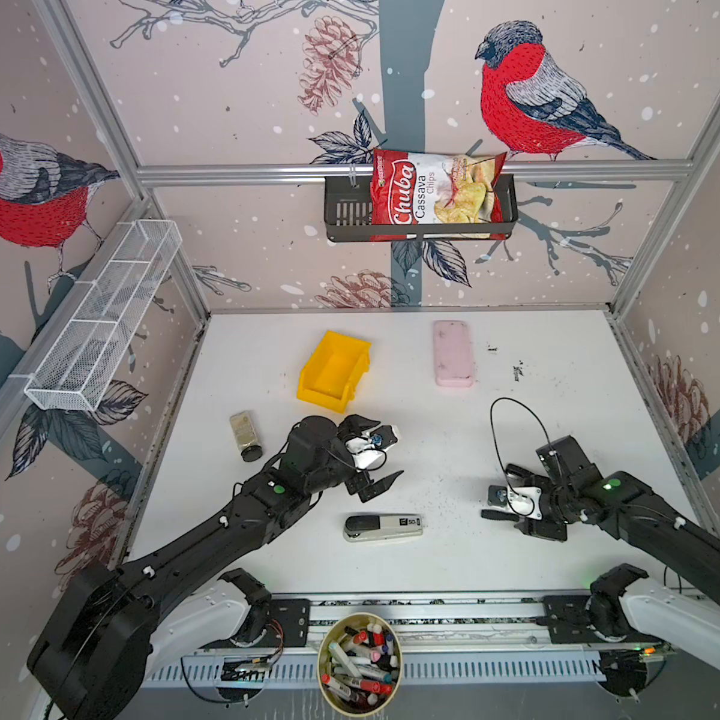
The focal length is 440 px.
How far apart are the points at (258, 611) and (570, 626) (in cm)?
51.5
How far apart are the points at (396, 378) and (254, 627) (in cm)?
59.0
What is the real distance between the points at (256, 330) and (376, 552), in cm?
67.4
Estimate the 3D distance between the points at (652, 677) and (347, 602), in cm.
50.8
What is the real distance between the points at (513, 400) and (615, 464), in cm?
39.6
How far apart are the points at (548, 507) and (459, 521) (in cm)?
20.2
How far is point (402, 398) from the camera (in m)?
1.04
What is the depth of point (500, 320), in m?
1.23
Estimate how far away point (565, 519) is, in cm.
70.6
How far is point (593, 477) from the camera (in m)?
0.66
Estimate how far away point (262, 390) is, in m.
1.07
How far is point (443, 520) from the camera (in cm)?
86.3
